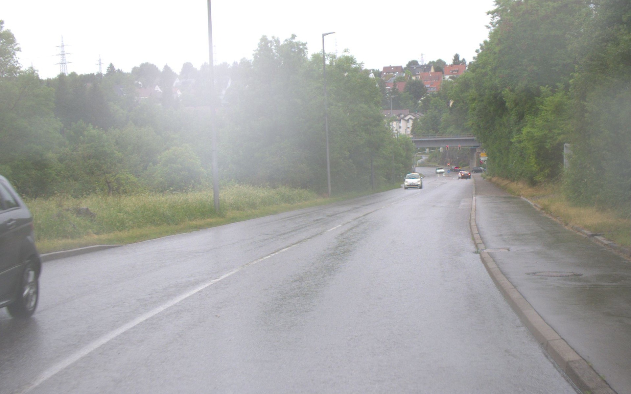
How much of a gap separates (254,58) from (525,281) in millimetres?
56045

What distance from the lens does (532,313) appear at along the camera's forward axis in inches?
451

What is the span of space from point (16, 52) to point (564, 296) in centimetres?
5459

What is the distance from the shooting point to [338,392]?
25.9 ft

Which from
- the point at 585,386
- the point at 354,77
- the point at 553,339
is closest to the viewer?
the point at 585,386

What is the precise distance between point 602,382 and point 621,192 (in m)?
19.4

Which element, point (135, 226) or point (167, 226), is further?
point (167, 226)

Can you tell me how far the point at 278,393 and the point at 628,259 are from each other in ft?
37.6

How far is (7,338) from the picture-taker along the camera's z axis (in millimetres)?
10262

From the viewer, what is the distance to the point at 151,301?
13.4m

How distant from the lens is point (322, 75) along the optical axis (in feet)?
224

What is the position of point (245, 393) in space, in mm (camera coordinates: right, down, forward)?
(-481, 1400, 7907)

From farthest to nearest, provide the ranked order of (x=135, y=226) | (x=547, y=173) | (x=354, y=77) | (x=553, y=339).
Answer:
(x=354, y=77)
(x=547, y=173)
(x=135, y=226)
(x=553, y=339)

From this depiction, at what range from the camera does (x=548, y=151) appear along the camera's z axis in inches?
2171

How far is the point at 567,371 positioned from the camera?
27.7ft

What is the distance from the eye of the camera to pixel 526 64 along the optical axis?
5834 cm

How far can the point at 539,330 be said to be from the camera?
10.5 meters

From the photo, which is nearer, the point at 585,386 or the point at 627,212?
the point at 585,386

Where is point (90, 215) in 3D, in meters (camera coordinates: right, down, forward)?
(-5.32, 0.53, 26.89)

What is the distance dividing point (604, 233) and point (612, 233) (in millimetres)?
166

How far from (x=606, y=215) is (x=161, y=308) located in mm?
17187

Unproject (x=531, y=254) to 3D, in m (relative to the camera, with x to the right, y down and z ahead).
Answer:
(3.71, 1.04, 19.16)
